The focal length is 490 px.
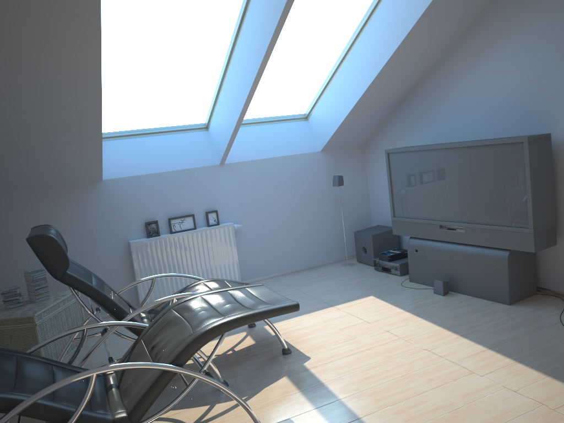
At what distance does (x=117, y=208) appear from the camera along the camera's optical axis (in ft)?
17.6

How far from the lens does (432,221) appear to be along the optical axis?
493 centimetres

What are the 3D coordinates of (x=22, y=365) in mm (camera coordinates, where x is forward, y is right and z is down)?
(2698, -1434, 853)

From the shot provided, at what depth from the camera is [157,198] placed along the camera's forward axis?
5.54 m

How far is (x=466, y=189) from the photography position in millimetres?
4521

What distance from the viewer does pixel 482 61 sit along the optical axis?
15.3ft

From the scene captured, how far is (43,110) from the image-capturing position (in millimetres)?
3945

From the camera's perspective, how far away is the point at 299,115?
21.4 feet

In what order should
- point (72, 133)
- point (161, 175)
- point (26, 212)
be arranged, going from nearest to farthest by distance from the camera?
point (72, 133)
point (26, 212)
point (161, 175)

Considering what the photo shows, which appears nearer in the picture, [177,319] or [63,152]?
[177,319]

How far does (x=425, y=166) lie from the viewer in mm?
4906

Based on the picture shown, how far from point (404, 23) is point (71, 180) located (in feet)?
12.1

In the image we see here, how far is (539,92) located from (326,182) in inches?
112

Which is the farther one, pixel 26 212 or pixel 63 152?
pixel 26 212

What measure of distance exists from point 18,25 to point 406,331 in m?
3.56

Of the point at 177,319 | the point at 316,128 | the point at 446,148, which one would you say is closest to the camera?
the point at 177,319

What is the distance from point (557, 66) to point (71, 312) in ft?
15.6

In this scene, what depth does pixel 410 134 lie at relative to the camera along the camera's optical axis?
18.9 ft

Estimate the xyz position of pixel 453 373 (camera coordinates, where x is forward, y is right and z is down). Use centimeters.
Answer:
(321, 112, 106)

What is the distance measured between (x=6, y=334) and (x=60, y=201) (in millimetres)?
1562

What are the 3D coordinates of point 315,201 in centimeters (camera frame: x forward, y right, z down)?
(640, 44, -13)

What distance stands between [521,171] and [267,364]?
2570 mm

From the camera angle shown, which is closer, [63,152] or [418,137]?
[63,152]
